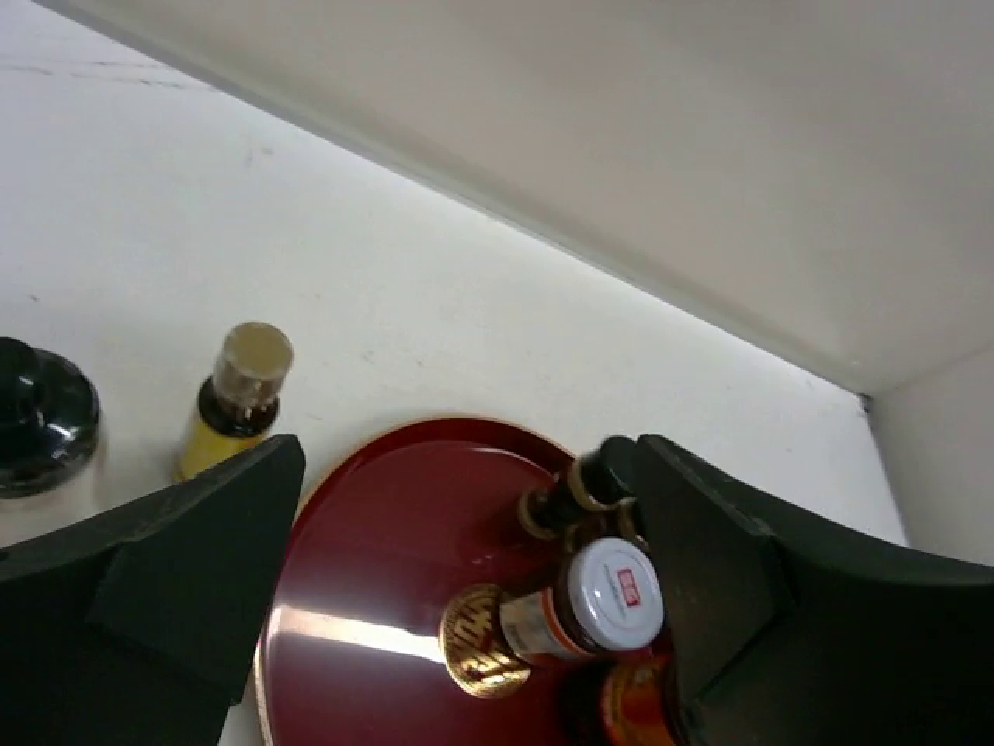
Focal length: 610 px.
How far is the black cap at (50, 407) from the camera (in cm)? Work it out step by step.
True size: about 5.4 cm
Opposite edges: (50, 352), (50, 488)
Size in pixels = 488 - 352 = 136 px
Depth = focal length * true size / size in pixels = 610 * 5.4 / 136 = 24.2 cm
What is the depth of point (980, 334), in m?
0.727
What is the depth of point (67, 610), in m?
0.068
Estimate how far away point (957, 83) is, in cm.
48.0
